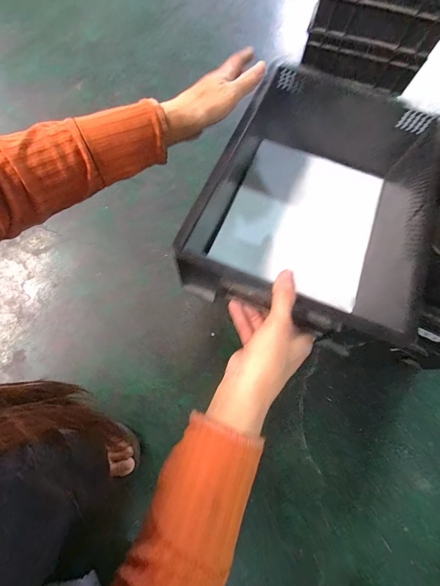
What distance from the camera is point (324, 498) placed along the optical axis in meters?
0.510

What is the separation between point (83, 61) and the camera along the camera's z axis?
2.848 feet

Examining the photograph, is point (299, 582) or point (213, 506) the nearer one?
point (213, 506)

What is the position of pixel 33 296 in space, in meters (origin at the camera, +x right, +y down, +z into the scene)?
(-0.414, 0.005, 0.601)

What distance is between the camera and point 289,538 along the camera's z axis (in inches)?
19.00

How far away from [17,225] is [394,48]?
41.91 inches

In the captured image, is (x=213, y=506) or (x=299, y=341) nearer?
(x=213, y=506)

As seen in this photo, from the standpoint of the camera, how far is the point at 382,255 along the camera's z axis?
393 millimetres

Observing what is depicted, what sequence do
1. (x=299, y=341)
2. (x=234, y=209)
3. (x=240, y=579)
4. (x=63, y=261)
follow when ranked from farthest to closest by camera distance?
(x=63, y=261), (x=240, y=579), (x=234, y=209), (x=299, y=341)

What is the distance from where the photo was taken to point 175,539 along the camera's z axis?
0.638 ft

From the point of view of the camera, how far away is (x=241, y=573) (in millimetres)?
471

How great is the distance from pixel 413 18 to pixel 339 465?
1092mm

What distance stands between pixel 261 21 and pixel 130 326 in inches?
44.02

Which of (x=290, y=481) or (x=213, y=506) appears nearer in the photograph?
(x=213, y=506)

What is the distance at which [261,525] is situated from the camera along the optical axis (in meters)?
0.486

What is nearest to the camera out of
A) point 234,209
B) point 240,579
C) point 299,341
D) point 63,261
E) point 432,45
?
point 299,341

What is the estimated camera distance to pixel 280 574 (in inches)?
18.77

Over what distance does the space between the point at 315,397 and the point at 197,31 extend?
1.265 metres

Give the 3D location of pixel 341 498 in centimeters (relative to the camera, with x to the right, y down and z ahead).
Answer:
(21.3, 35.9, 50.8)

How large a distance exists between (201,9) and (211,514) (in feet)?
4.567

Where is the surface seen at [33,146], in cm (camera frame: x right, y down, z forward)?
(-17.3, -13.7, 24.7)

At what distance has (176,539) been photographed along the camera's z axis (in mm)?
194

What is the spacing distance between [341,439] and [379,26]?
41.51 inches
